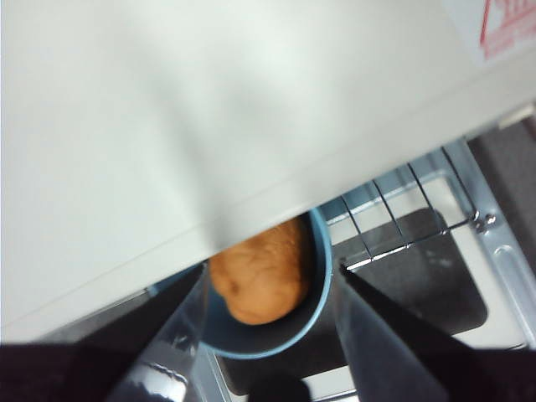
Q1. Tell me how far the end effector's fingertips are from the potato @ 261,271.
A1. 8.3cm

